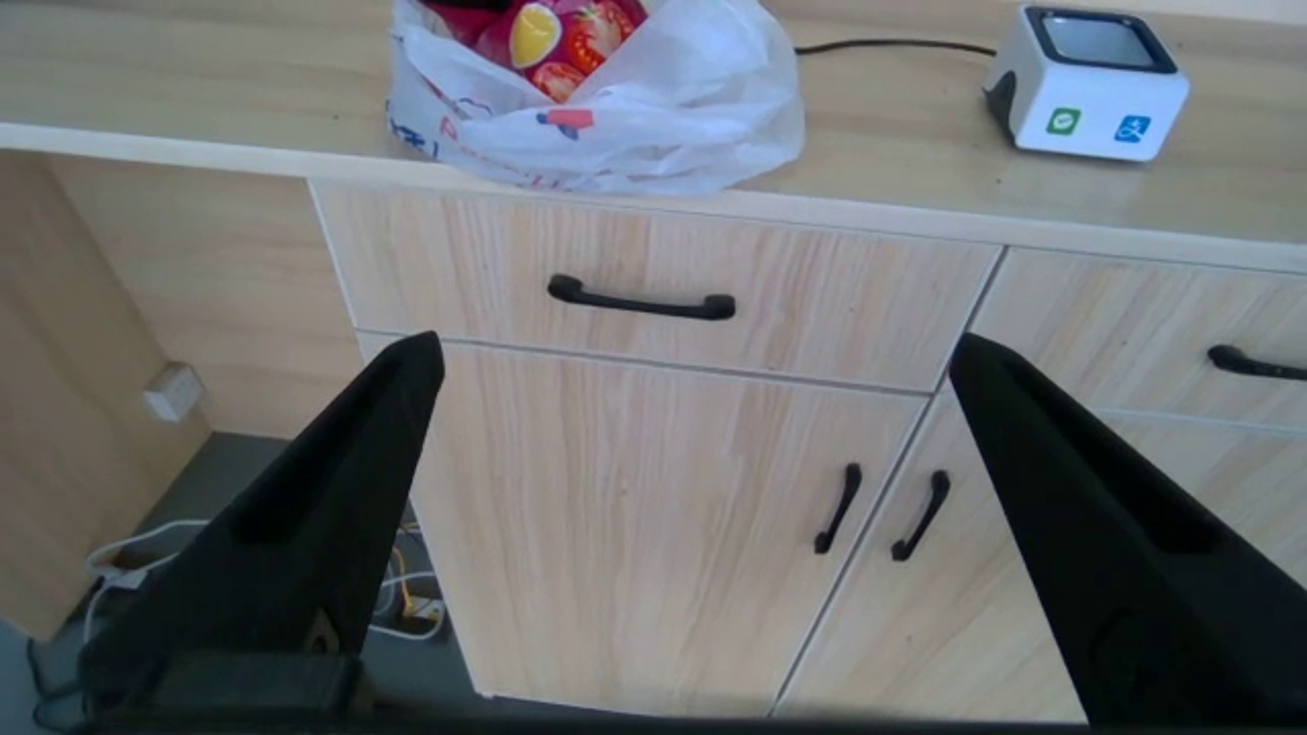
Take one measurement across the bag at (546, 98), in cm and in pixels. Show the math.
Real span ~ 24.5 cm
Endpoints: (391, 98), (799, 98)
Span in the image = 799 - 391 = 408 px
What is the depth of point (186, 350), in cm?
121.7
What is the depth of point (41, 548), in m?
1.059
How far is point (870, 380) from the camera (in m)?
0.504
